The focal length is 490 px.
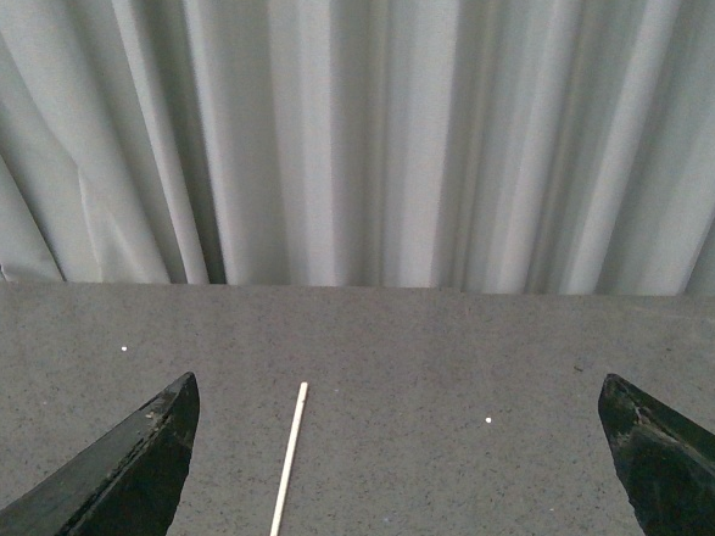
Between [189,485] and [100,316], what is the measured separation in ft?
1.01

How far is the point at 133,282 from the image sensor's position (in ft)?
2.24

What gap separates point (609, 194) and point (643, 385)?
0.781 ft

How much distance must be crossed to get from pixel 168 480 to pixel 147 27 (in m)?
0.55

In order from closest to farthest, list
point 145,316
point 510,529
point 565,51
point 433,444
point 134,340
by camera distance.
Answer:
point 510,529 → point 433,444 → point 565,51 → point 134,340 → point 145,316

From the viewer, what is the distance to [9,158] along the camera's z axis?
602 mm

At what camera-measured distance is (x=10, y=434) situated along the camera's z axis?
44.3 cm

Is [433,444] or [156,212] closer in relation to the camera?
[433,444]

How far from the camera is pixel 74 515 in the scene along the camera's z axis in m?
0.06

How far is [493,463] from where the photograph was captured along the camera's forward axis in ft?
1.38

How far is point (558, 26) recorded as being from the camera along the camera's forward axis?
0.51 m

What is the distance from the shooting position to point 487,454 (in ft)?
1.40

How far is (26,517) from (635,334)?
64.9 centimetres

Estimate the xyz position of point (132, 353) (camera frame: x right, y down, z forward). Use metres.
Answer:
(-0.257, 0.098, 0.545)

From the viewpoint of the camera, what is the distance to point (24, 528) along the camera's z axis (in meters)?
0.06

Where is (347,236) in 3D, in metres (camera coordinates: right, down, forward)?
(-0.014, -0.042, 0.662)

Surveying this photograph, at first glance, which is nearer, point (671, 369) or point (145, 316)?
point (671, 369)

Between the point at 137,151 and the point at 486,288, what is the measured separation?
50.3 cm

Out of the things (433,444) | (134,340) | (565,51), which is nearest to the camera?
(433,444)

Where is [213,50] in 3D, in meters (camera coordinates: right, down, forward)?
(-0.157, -0.237, 0.527)

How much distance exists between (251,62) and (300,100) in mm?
70

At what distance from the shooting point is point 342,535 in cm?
36.1

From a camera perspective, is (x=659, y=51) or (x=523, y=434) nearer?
(x=523, y=434)
